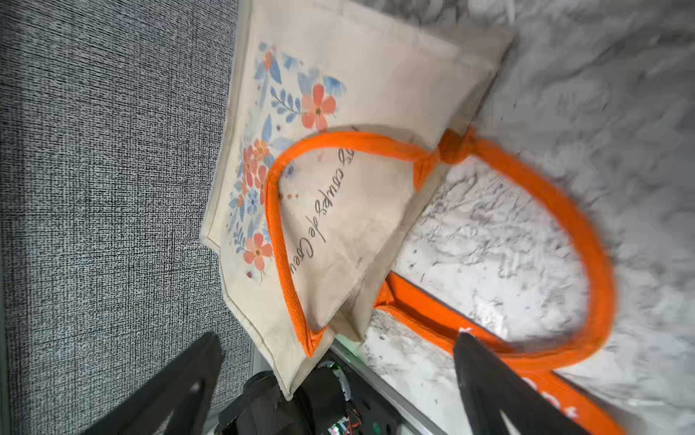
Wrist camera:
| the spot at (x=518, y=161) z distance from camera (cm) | 20 |
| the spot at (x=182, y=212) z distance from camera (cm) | 47 |
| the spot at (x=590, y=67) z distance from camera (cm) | 17 |
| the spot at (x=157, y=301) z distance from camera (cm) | 47 |
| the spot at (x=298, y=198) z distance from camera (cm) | 26 |
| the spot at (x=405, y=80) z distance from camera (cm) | 20 |
